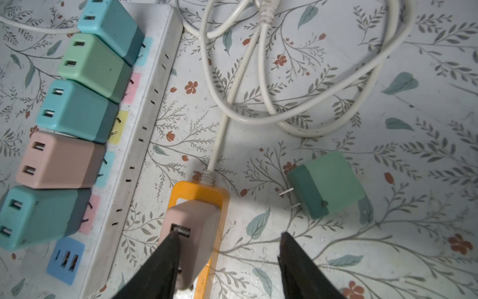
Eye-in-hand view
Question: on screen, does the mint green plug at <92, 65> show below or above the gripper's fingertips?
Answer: In the frame, the mint green plug at <92, 65> is above the gripper's fingertips.

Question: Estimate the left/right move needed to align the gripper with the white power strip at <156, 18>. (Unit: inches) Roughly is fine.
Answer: From here, 3 in left.

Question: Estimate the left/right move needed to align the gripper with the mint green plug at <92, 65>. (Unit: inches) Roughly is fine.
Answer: From here, 5 in left.

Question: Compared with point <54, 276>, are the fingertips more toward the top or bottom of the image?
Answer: The fingertips are nearer the top of the image than point <54, 276>.

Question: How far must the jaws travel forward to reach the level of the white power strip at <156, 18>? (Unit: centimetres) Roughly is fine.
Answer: 17 cm forward.

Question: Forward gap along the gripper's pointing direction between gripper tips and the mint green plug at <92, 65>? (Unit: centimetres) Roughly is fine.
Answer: 10 cm.

